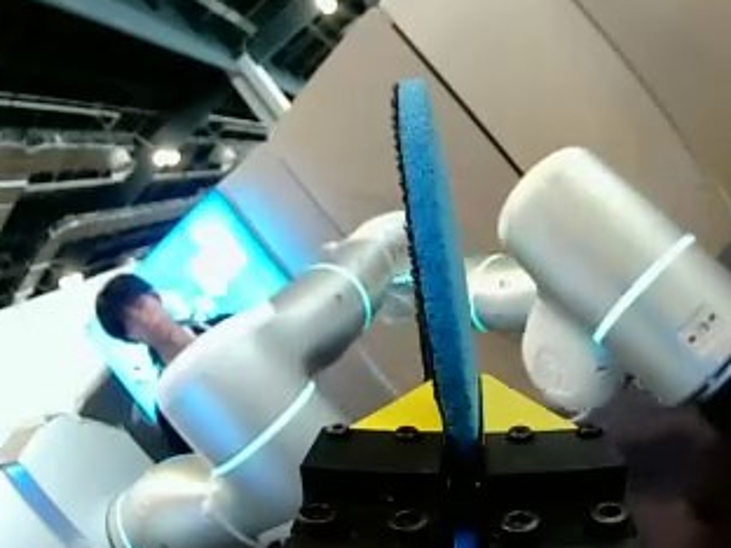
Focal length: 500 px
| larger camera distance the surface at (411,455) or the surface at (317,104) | The surface at (317,104) |
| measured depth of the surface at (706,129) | 5.3 ft |
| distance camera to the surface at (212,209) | 6.4 ft |
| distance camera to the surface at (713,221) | 5.5 ft |
